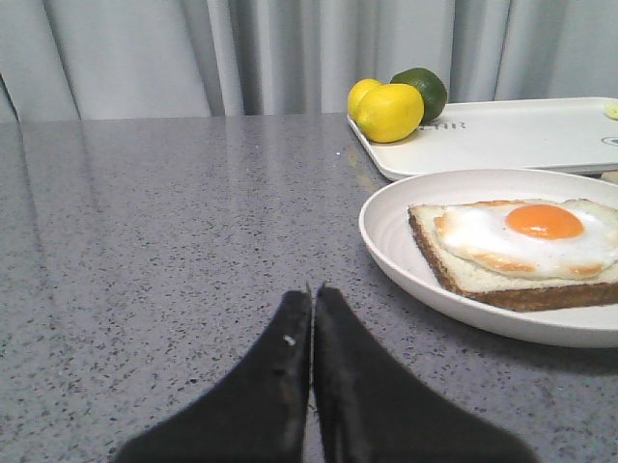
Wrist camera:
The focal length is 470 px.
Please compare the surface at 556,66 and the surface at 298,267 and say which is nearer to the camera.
It looks like the surface at 298,267 is nearer.
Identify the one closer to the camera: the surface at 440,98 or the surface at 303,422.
The surface at 303,422 is nearer.
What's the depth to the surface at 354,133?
Close to 57.5cm.
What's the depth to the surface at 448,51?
66.9cm from the camera.
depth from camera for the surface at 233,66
The depth is 67.9cm.
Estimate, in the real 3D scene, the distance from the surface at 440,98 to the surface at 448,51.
Around 13.2cm, point to point.
